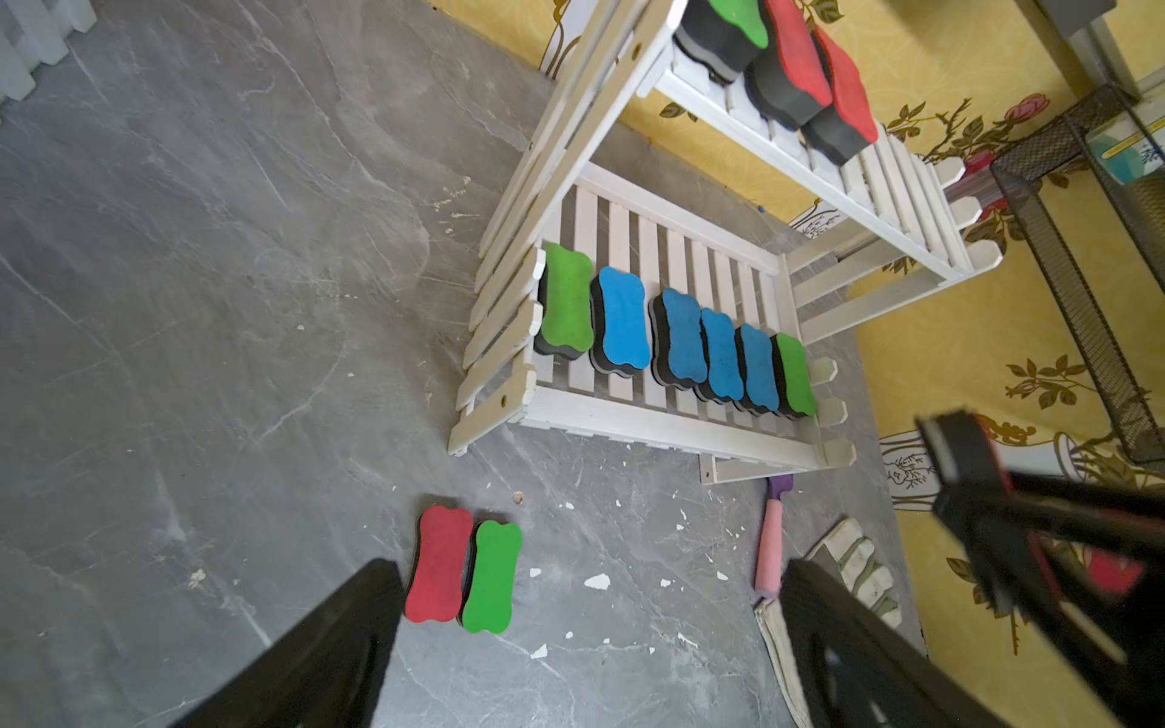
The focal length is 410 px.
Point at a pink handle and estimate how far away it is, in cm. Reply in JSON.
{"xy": [766, 585], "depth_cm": 44.5}
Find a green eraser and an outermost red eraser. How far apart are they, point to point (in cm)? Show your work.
Green eraser: at (487, 610), depth ~ 30.3 cm
Outermost red eraser: at (446, 524), depth ~ 30.8 cm
Difference in the image plane ~ 6.7 cm
Depth difference = 30.8 - 30.3 = 0.5 cm
Distance = sqrt(difference in the image plane**2 + depth difference**2) = sqrt(6.7**2 + 0.5**2) = 6.7 cm
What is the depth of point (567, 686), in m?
0.329
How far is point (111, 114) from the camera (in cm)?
30.0
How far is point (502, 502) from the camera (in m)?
0.351
